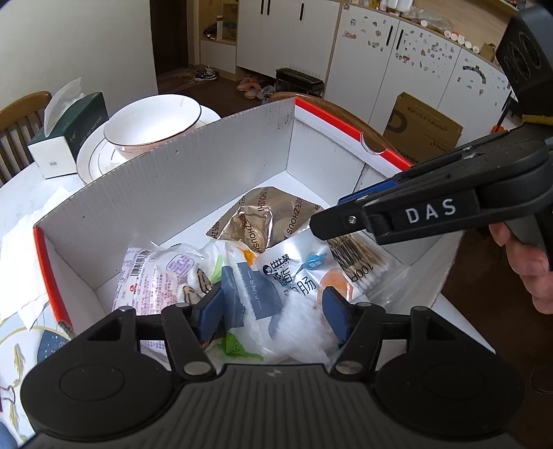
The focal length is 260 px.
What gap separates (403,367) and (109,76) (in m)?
1.237

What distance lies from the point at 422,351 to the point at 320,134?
0.240 meters

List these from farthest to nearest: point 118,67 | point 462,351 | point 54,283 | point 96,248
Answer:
point 118,67, point 96,248, point 54,283, point 462,351

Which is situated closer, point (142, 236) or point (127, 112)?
point (142, 236)

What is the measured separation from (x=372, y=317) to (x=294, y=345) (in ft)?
0.340

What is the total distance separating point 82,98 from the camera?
0.309 meters

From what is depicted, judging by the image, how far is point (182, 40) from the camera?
217.5 cm

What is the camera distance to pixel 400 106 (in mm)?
1274

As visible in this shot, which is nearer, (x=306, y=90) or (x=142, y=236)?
(x=142, y=236)

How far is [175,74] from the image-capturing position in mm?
2314

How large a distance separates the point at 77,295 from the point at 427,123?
164.3cm

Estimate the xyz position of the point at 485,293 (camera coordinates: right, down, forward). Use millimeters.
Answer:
(1215, 362, 1083)

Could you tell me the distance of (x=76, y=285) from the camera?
0.160 metres

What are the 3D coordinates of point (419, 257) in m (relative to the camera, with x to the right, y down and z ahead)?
(0.151, 0.028, 0.237)

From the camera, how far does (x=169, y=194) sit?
218 mm

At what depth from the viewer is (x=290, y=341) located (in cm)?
17.7

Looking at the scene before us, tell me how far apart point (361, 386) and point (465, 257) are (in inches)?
64.08

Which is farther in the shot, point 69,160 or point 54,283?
point 69,160

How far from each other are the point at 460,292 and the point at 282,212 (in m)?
1.352

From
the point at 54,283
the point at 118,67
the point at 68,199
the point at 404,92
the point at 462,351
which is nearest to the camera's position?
the point at 462,351

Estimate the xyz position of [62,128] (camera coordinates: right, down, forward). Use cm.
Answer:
(-30.4, -14.7, 25.6)

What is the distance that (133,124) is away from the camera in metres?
0.261

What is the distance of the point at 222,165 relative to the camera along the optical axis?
0.812ft
